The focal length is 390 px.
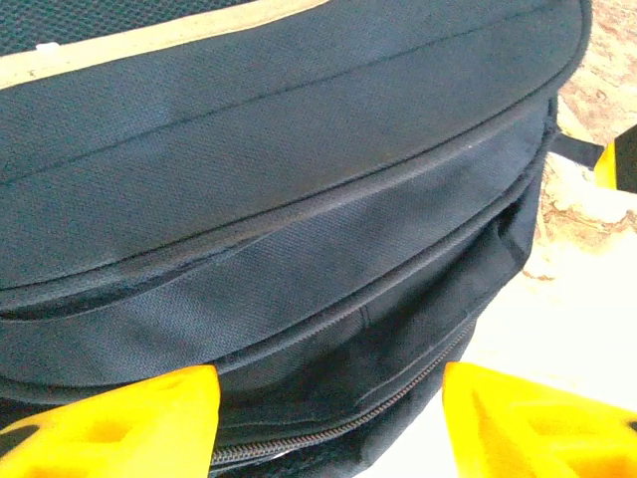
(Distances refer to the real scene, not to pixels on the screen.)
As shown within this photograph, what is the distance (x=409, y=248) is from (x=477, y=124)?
0.05 m

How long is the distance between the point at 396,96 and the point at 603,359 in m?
0.30

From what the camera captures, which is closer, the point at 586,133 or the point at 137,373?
the point at 137,373

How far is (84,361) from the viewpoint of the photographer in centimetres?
10.7

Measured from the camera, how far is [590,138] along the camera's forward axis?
1.203 ft

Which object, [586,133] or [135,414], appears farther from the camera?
[586,133]

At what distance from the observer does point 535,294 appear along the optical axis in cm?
29.5

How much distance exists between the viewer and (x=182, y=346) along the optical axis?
0.373ft

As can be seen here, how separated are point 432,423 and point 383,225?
0.17 meters

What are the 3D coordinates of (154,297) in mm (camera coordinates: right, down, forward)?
(-44, 16, 106)

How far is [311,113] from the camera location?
111 mm

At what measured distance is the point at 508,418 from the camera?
64mm

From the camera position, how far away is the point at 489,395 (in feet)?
0.23

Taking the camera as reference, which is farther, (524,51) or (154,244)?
(524,51)

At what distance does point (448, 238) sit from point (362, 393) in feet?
0.24

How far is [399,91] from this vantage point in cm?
12.0

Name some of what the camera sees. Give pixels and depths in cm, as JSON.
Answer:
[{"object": "navy backpack", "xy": [299, 199], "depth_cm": 10.6}]

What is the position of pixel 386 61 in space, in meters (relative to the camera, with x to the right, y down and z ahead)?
(0.022, -0.055, 0.120)
